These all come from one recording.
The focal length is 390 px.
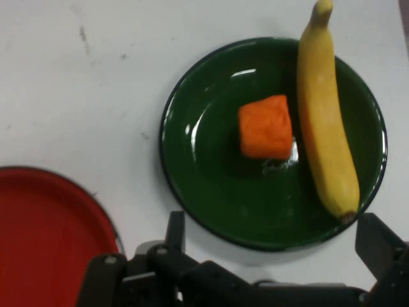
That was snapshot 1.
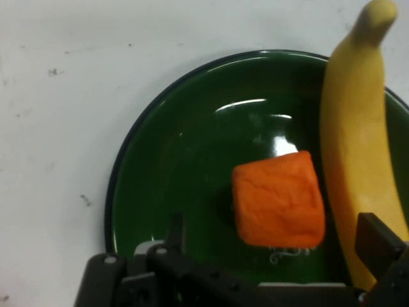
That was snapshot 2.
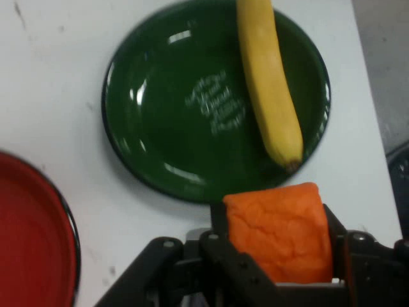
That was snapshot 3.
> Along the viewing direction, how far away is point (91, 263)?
The distance from the camera to point (91, 263) is 0.365 metres.
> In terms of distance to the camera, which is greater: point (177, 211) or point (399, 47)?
Seen from the camera, of point (177, 211) and point (399, 47) the further one is point (399, 47).
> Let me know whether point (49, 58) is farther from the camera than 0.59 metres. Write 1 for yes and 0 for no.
0
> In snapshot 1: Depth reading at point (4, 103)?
The depth of point (4, 103) is 0.436 metres.
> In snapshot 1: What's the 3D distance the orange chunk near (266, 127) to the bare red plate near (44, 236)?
Measured point to point, the orange chunk near (266, 127) and the bare red plate near (44, 236) are 0.236 metres apart.
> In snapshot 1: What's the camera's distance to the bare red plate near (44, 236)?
The bare red plate near (44, 236) appears at a camera distance of 0.376 metres.
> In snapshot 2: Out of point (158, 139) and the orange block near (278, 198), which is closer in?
Comparing point (158, 139) with the orange block near (278, 198), the nearer to the camera is the orange block near (278, 198).
